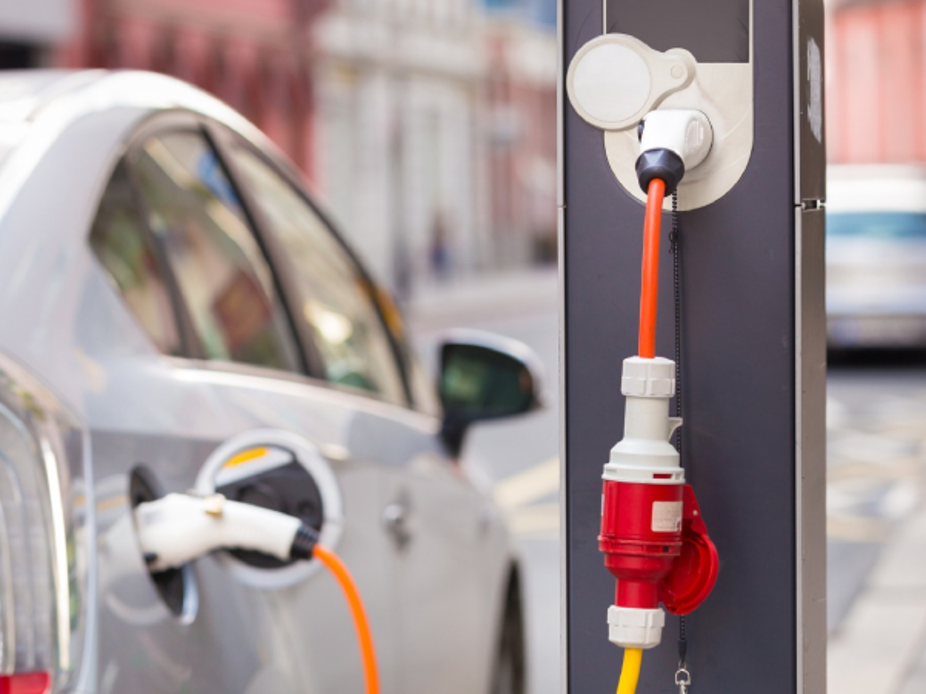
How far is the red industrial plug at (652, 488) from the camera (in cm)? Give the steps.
Endpoints: (626, 357), (658, 643)
Real span ≈ 26.0 cm
Apparent span = √((658 - 626)² + (643 - 357)²) = 288 px
Focal length ≈ 3450 px
Depth = focal length · real span / apparent span = 3450 · 26.0 / 288 = 311.5 cm
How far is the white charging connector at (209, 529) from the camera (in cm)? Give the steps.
Endpoints: (138, 535), (301, 521)
Real span ≈ 16.2 cm
Apparent span = √((301 - 138)² + (535 - 521)²) = 164 px
Depth = focal length · real span / apparent span = 3450 · 16.2 / 164 = 340.8 cm
